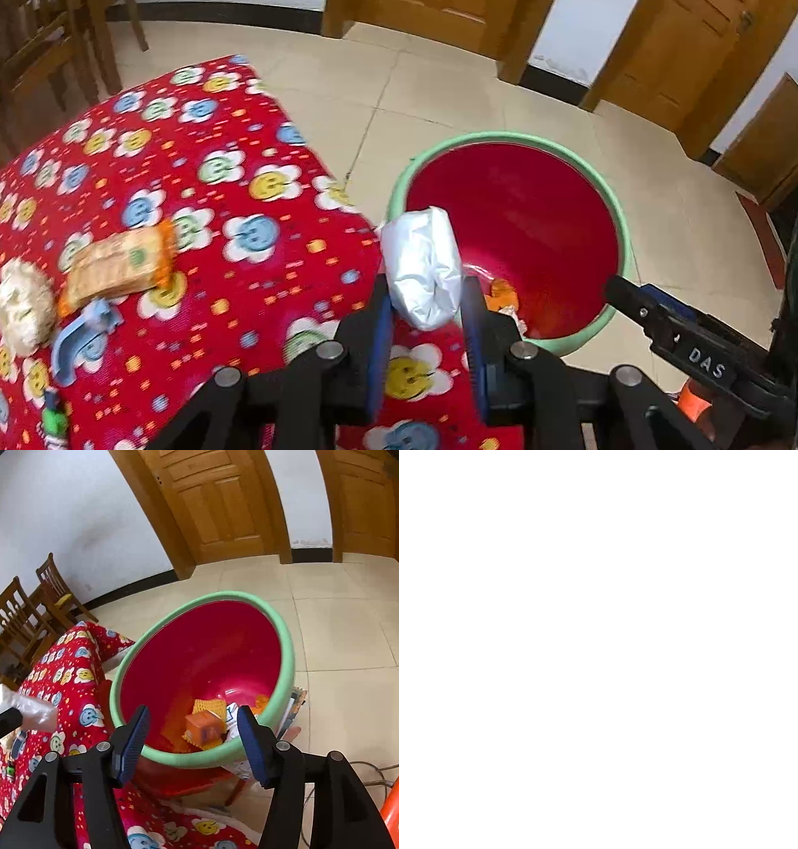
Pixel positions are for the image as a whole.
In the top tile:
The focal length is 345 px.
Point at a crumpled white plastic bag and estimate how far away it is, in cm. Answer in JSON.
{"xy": [422, 267], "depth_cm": 9.7}
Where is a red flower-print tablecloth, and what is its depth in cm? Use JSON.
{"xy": [223, 162], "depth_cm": 23.5}
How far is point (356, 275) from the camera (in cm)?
20.5
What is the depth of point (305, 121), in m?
1.099
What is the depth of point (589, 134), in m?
1.486
